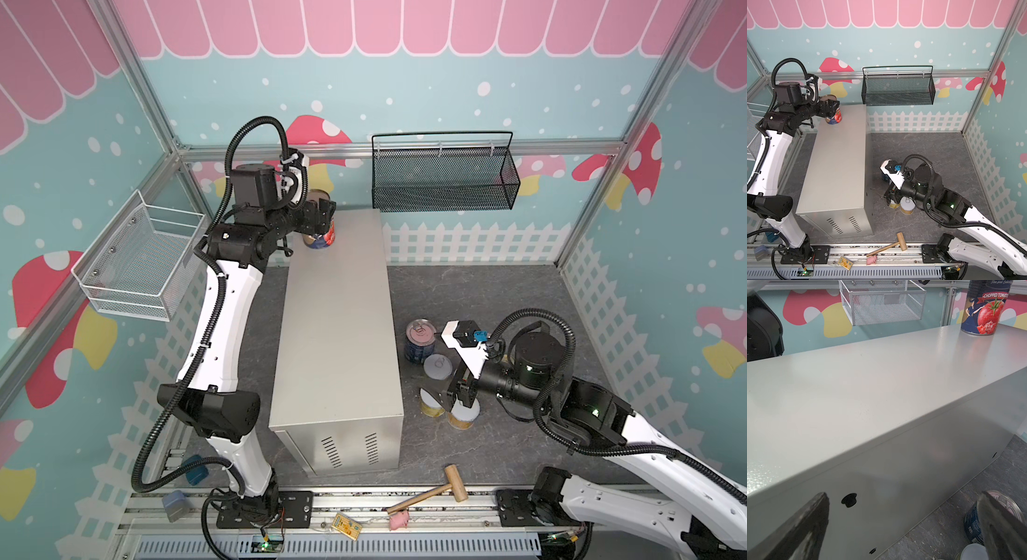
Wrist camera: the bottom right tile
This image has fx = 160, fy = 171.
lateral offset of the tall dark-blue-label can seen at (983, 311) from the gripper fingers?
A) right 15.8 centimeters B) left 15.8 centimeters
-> A
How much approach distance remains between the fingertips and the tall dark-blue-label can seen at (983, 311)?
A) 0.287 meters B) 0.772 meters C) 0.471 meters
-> A
